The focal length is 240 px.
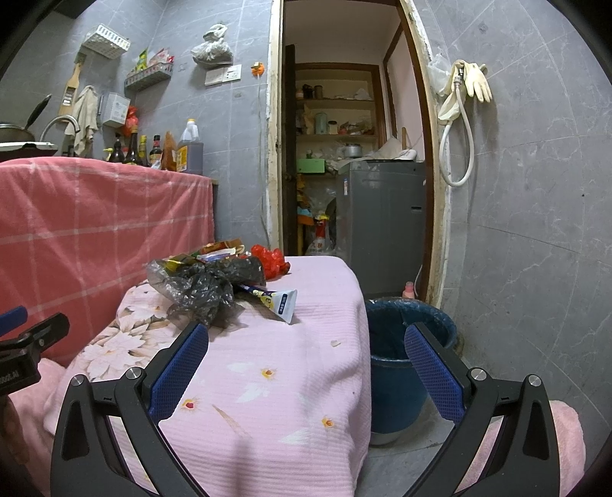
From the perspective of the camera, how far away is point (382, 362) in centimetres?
35.7

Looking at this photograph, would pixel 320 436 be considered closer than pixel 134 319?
Yes

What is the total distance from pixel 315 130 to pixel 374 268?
1451 mm

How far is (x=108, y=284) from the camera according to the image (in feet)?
1.099

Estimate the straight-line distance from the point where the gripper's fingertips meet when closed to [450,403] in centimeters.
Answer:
8.8

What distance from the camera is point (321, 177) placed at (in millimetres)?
2005

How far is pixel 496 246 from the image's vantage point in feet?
2.105

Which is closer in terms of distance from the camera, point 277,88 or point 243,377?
point 243,377

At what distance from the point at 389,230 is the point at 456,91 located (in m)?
0.831

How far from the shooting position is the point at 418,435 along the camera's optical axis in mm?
488

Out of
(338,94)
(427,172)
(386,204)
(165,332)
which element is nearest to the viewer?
(165,332)

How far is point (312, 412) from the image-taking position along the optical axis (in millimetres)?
164

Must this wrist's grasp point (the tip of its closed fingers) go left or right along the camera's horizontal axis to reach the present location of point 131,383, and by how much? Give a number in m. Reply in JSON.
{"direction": "left", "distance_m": 0.060}

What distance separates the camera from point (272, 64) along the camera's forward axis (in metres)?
0.761

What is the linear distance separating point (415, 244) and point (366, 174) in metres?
0.491

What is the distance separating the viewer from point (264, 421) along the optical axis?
0.144 metres

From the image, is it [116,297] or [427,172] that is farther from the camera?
[427,172]

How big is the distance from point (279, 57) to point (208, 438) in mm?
1197

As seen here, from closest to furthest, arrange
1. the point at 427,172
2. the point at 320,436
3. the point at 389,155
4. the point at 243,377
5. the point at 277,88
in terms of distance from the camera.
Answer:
1. the point at 320,436
2. the point at 243,377
3. the point at 277,88
4. the point at 427,172
5. the point at 389,155

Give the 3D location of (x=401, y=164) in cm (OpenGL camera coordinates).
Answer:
(55.2, 50.9, -117.9)

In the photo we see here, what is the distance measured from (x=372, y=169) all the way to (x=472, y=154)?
1.929ft

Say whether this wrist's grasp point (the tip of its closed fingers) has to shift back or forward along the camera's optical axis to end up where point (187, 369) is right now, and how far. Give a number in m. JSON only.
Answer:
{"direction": "back", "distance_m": 0.046}

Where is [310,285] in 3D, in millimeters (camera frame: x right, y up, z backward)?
(12, -53, -414)

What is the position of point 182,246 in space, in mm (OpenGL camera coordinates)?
(-356, 26, -627)

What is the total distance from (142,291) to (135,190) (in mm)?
225

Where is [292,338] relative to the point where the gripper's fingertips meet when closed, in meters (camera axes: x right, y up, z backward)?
(-0.014, -0.061, -0.136)

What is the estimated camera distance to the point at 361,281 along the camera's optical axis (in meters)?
1.330
